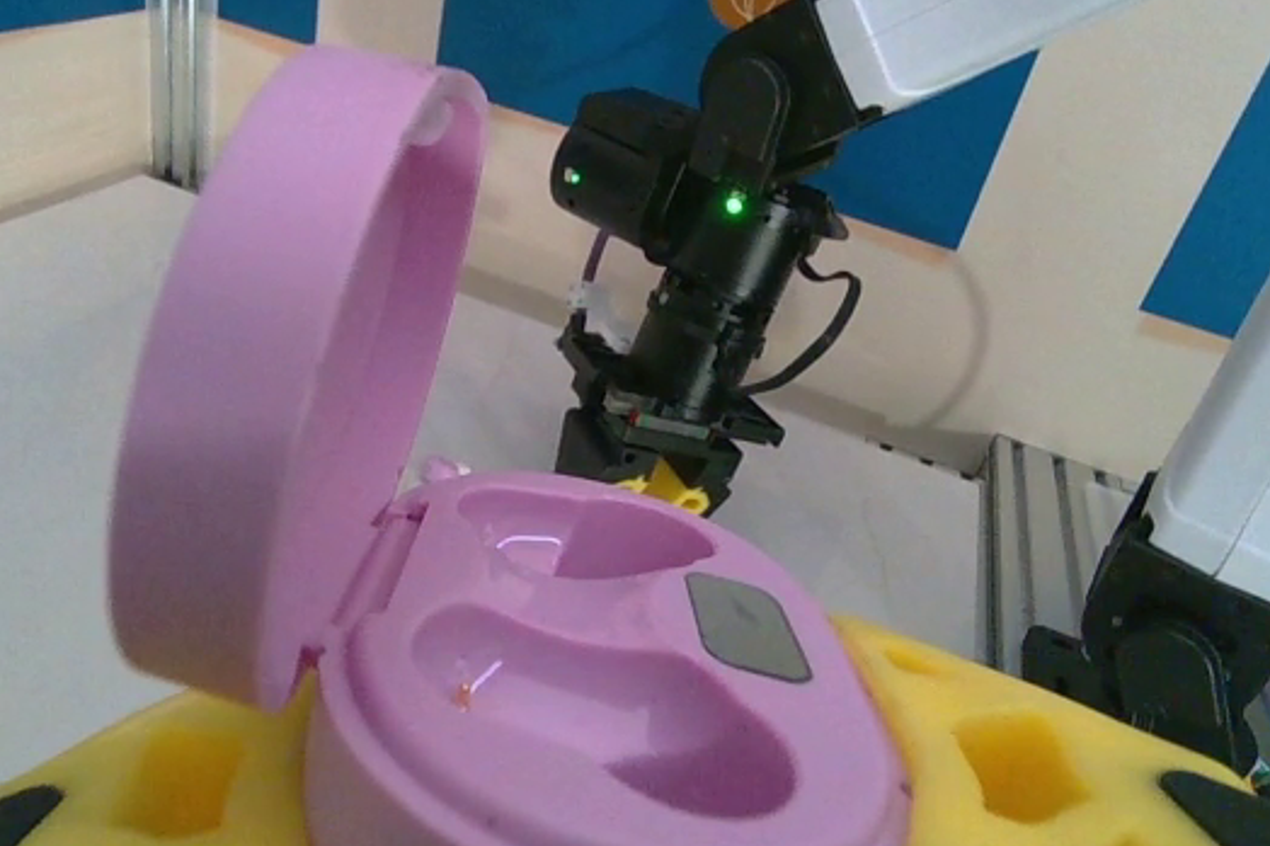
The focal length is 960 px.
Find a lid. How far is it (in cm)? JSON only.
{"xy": [296, 326], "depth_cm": 5.1}
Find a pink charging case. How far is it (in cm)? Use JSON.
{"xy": [587, 701], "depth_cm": 6.6}
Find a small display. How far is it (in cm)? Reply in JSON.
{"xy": [745, 629], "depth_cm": 7.3}
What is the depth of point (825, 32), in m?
0.374
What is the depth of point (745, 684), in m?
0.065
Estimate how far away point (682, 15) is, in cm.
67.8
